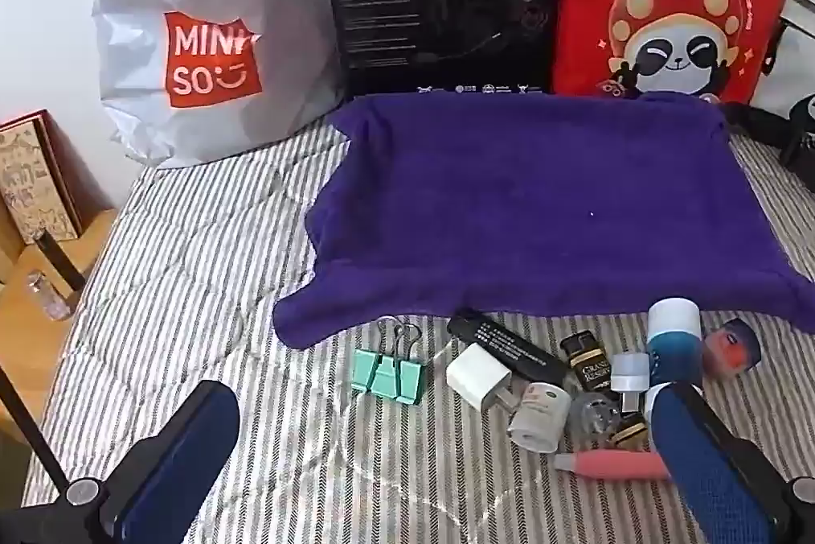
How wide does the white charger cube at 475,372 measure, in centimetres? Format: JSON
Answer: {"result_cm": 3.0}
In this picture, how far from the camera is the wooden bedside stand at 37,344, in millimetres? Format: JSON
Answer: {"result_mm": 499}
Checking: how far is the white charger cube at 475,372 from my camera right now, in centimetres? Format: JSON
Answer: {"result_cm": 27.3}
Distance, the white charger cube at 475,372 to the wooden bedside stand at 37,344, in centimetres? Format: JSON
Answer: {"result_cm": 63.1}
